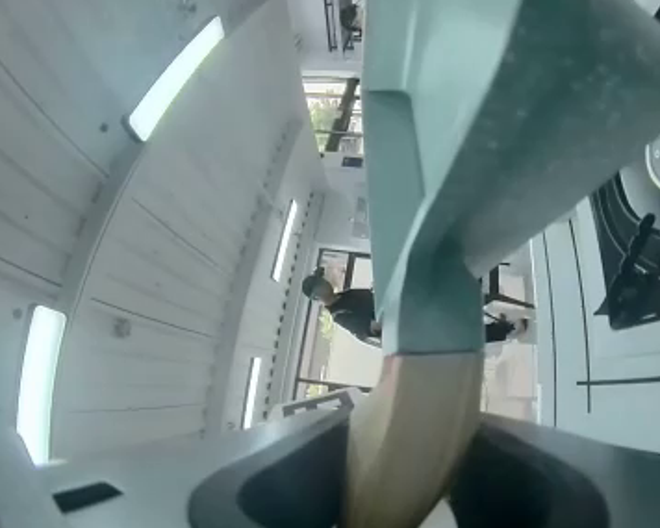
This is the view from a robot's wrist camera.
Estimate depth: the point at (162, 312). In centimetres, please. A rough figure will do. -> ~229 centimetres
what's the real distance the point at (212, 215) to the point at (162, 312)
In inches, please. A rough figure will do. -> ~42 inches
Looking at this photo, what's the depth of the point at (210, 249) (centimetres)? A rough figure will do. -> ~289 centimetres
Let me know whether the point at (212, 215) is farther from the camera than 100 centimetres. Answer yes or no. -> yes
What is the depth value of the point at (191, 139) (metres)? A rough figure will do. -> ~2.37 metres
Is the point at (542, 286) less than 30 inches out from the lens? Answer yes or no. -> yes
